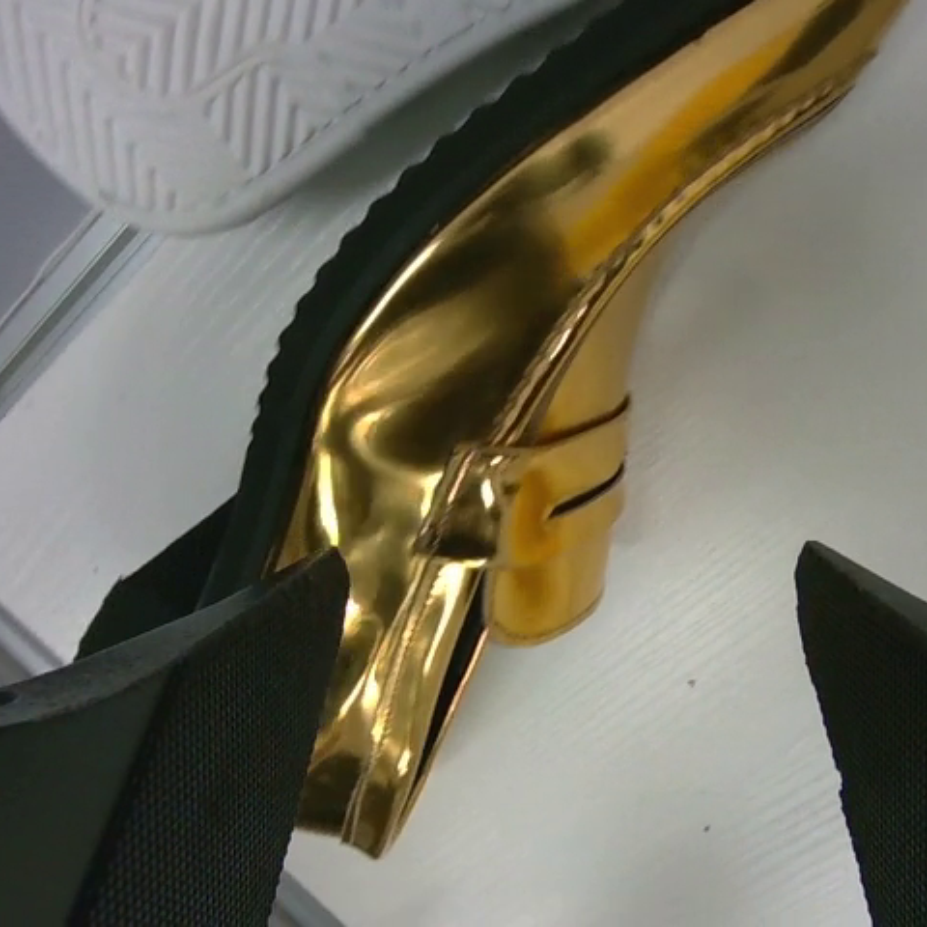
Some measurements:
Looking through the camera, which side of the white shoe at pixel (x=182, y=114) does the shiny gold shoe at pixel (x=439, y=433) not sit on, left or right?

left

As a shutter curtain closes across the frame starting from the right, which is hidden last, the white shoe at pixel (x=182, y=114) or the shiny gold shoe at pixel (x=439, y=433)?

the white shoe

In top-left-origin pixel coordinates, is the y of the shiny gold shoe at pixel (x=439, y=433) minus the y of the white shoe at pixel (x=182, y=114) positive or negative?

positive

